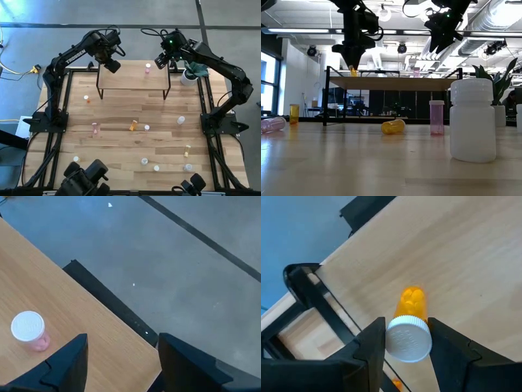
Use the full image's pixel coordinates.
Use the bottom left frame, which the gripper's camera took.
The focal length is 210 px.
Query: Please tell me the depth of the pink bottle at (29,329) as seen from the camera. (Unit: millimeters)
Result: 171mm.
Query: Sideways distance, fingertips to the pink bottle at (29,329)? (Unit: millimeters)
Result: Left by 73mm.
